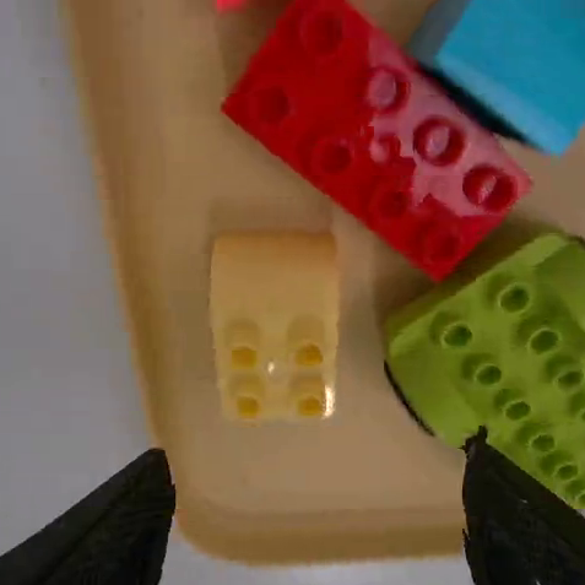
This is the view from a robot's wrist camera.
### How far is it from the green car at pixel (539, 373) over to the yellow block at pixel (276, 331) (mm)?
Somewhere around 72mm.

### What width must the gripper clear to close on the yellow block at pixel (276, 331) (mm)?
roughly 34mm

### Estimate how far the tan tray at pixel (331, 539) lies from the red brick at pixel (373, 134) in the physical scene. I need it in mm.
Close to 154mm.

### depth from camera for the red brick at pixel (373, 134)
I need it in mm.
That's 102mm.

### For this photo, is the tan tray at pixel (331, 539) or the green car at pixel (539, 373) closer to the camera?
The green car is nearer the lens.

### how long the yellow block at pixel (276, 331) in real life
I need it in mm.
Roughly 53mm at its longest.

